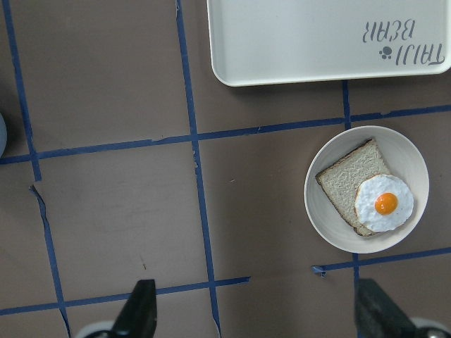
which direction should the robot hand go, and how much, to face the bread straight on
A rough figure will do. Tell me briefly. Answer: The offset is 0.16 metres to the right and 0.00 metres up.
How far in the gripper's pointing direction does the bread lie beyond the fingertips? A rough figure will do. Tell me briefly. Answer: 0.35 metres along the approach axis.
